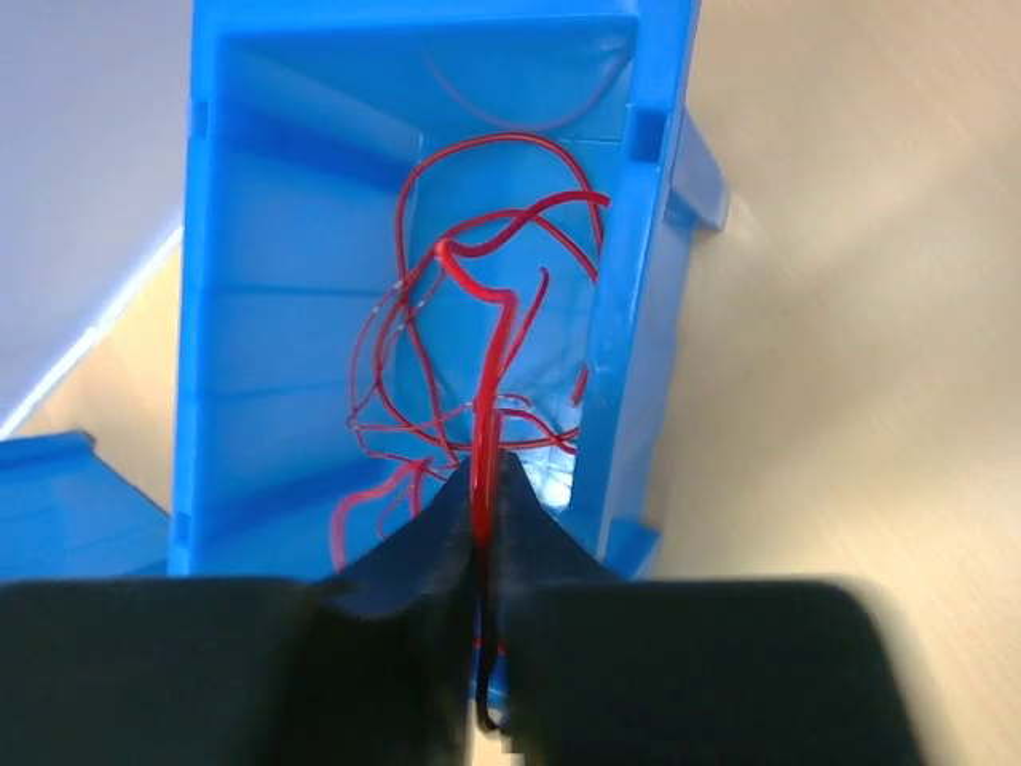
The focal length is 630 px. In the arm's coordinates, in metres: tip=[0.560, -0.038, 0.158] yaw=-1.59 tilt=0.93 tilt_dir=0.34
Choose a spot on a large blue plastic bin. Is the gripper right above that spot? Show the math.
Large blue plastic bin: at (321, 96)
Spot straight below the gripper: (630, 424)
Offset right in the image ≈ -0.085 m
Offset up in the image ≈ 0.119 m
Image right, in the arm's axes = (cos(yaw), sin(yaw)) = (cos(-1.59), sin(-1.59)) = (-0.019, -1.000)
Image up, in the arm's axes = (-sin(yaw), cos(yaw)) = (1.000, -0.019)
Move = offset right · image right + offset up · image up = -0.085 · (-0.019, -1.000) + 0.119 · (1.000, -0.019) = (0.121, 0.083) m
Goal = tip + move = (0.560, -0.038) + (0.121, 0.083) = (0.681, 0.045) m
Length of the move = √(0.121² + 0.083²) = 0.147 m
Lined up (within 0.02 m)? 0.147 ≥ 0.02, so no
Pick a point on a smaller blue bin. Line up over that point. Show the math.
Smaller blue bin: at (75, 519)
Spot straight below the gripper: (630, 424)
Offset right in the image ≈ -0.306 m
Offset up in the image ≈ -0.058 m
Image right, in the arm's axes = (cos(yaw), sin(yaw)) = (cos(-1.59), sin(-1.59)) = (-0.019, -1.000)
Image up, in the arm's axes = (-sin(yaw), cos(yaw)) = (1.000, -0.019)
Move = offset right · image right + offset up · image up = -0.306 · (-0.019, -1.000) + (-0.058) · (1.000, -0.019) = (-0.052, 0.307) m
Goal = tip + move = (0.560, -0.038) + (-0.052, 0.307) = (0.508, 0.269) m
Length of the move = √((-0.052)² + 0.307²) = 0.311 m
Lined up before the move (within 0.02 m)? 0.311 ≥ 0.02, so no
